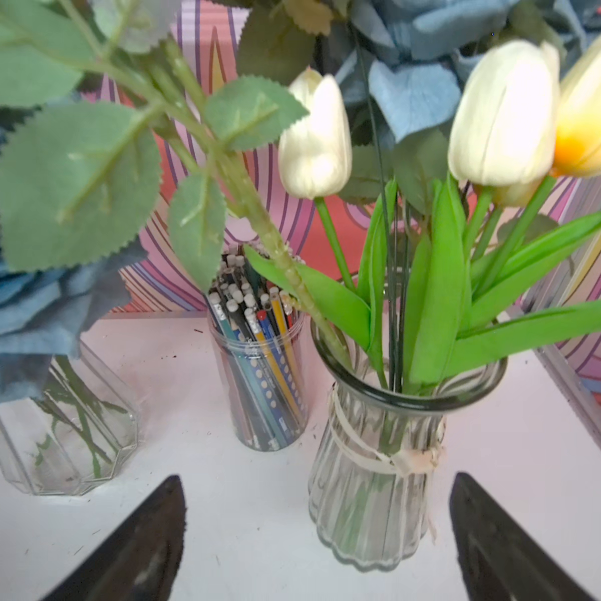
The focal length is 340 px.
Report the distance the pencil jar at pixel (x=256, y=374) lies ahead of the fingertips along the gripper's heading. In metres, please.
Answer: 0.167 m
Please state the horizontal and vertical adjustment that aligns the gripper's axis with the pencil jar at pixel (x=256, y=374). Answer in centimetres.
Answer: left: 5.7 cm, then down: 9.3 cm
